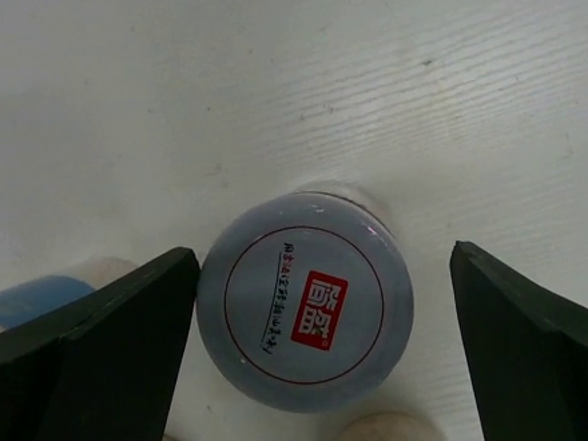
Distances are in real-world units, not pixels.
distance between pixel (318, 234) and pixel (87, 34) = 169 mm
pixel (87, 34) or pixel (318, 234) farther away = pixel (87, 34)
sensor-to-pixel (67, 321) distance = 97 mm
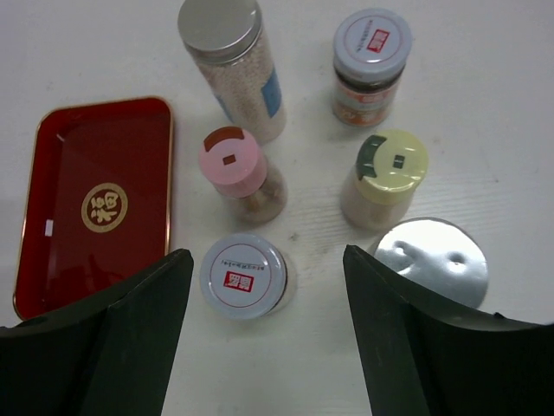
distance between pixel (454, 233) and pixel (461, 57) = 270 mm
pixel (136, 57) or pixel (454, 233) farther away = pixel (136, 57)
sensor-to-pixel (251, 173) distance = 248 mm
